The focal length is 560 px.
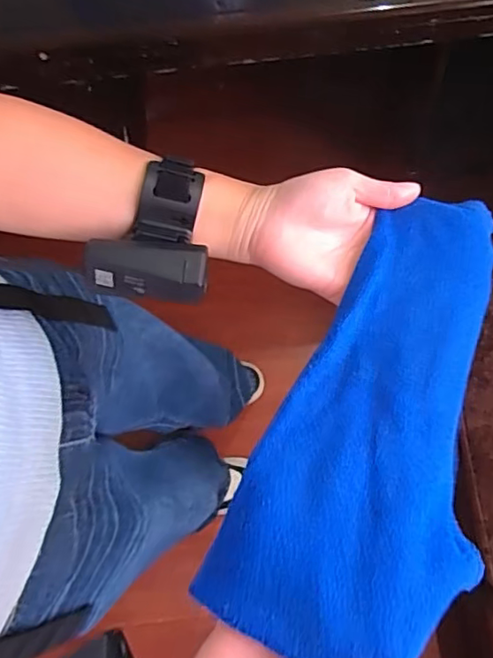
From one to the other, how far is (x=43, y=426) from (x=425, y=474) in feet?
0.875

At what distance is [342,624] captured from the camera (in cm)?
28.3

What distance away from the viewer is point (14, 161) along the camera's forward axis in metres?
0.326

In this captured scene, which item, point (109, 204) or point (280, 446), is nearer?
point (280, 446)

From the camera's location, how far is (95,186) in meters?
0.342

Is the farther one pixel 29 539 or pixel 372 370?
pixel 29 539

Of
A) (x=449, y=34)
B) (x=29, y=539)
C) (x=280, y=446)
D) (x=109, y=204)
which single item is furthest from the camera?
(x=449, y=34)

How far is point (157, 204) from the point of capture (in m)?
0.341

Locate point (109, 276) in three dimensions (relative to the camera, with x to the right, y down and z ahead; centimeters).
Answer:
(-7.6, -3.5, 33.5)

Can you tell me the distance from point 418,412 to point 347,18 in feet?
1.600

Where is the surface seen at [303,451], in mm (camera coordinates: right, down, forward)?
(33, 61, 306)

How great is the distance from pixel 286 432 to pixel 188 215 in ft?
0.467

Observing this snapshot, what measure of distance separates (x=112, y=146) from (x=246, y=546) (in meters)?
0.242

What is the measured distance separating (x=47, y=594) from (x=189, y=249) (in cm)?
29.4

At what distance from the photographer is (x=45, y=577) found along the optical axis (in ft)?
1.496

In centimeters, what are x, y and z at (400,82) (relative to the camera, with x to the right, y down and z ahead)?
(39.3, -63.1, 129.2)

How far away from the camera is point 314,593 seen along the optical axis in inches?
11.30

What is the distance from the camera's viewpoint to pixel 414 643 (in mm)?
286

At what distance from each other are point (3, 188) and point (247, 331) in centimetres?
100.5

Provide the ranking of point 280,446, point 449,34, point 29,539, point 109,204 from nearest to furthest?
1. point 280,446
2. point 109,204
3. point 29,539
4. point 449,34

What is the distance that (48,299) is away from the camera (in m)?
0.519

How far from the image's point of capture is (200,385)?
87.3 centimetres

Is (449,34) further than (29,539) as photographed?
Yes
